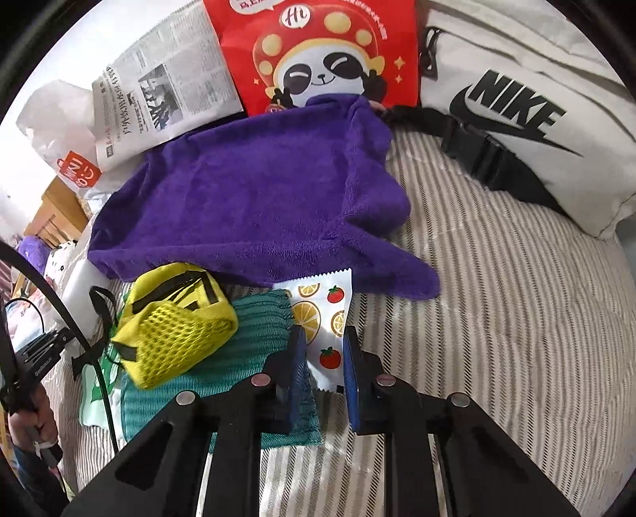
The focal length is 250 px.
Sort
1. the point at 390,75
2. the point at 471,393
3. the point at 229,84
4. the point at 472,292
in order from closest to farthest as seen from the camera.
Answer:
the point at 471,393 → the point at 472,292 → the point at 390,75 → the point at 229,84

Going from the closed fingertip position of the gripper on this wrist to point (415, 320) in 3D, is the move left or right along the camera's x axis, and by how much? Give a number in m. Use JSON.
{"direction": "right", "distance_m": 0.055}

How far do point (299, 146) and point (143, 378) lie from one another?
255 mm

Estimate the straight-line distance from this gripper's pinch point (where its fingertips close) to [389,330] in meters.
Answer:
0.04

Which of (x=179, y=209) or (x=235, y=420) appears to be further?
(x=179, y=209)

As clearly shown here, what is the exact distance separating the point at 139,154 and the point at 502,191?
0.50 m

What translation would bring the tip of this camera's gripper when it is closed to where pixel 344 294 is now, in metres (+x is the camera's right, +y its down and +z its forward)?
(0.010, -0.024, 0.002)

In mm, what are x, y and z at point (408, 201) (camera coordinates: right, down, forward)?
(60, -48, 159)

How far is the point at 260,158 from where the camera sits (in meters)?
0.25

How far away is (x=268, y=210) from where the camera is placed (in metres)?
0.20

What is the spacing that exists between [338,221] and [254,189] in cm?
12.6

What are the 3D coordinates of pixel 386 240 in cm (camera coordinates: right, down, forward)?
(4.6, -2.2, 17.2)

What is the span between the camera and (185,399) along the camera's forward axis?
0.06 metres

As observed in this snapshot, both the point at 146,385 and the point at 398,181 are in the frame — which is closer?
the point at 146,385

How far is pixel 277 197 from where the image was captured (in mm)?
208

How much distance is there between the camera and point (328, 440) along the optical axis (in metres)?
0.11

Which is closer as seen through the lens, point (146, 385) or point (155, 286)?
point (146, 385)

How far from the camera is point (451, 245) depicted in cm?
15.9

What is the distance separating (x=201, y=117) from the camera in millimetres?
269

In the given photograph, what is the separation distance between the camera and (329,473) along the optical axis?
10.1 centimetres

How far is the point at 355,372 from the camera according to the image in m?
0.08

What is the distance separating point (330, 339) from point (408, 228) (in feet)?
0.34

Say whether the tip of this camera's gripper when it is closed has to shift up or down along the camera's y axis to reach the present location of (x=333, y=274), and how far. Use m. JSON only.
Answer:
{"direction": "up", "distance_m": 0.035}

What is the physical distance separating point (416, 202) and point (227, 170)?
213 mm

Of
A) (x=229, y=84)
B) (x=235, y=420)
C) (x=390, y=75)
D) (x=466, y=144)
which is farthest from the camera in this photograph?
(x=229, y=84)

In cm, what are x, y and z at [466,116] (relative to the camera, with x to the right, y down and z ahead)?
(14.3, -15.3, 17.6)

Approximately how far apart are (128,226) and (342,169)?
29.1 centimetres
